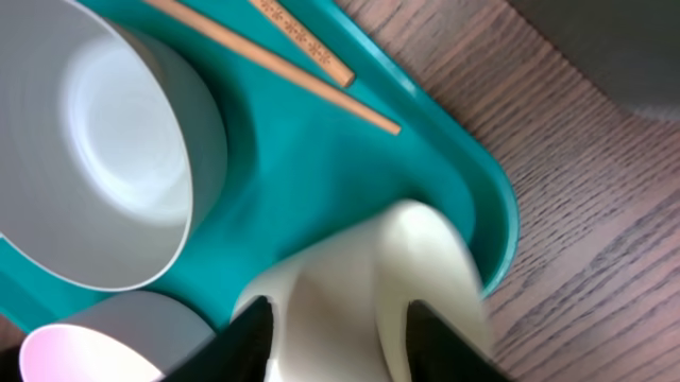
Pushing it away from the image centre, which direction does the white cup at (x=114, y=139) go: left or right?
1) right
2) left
2
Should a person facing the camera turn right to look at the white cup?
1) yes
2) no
1
